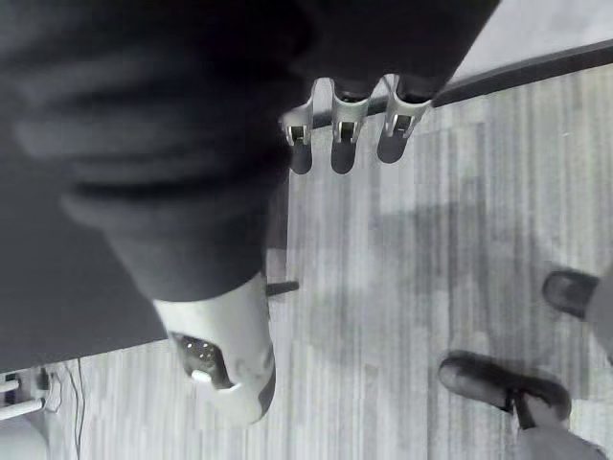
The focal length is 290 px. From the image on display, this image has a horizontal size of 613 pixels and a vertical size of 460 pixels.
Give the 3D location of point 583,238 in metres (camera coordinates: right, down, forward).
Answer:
(0.504, -0.006, 0.501)

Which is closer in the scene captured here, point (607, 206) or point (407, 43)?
point (407, 43)

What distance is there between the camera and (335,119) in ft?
0.499

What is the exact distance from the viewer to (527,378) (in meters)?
0.519

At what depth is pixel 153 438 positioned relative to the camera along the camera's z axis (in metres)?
0.866

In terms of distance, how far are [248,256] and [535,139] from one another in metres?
0.707

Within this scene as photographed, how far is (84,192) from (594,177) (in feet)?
2.392

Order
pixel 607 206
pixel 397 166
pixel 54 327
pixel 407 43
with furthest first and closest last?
pixel 397 166 → pixel 607 206 → pixel 54 327 → pixel 407 43

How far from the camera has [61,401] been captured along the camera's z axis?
45.69 inches

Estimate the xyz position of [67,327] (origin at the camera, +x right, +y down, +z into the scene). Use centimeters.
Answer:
(-20.7, 7.7, 25.8)

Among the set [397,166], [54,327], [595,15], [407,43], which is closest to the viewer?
[407,43]

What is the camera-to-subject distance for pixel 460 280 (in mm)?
588

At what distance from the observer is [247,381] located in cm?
7.6

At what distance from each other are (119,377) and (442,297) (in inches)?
41.04

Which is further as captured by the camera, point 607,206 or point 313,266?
point 313,266

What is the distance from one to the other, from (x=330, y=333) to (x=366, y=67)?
712 mm

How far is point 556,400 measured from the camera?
0.493m

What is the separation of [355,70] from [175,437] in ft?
3.363

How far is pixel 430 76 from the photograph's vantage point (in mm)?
83

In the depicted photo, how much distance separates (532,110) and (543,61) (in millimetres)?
126

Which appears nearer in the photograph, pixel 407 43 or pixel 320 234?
pixel 407 43

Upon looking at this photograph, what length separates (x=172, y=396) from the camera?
2.758ft

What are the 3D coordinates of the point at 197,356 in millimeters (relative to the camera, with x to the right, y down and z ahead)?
(-23, 27, 67)
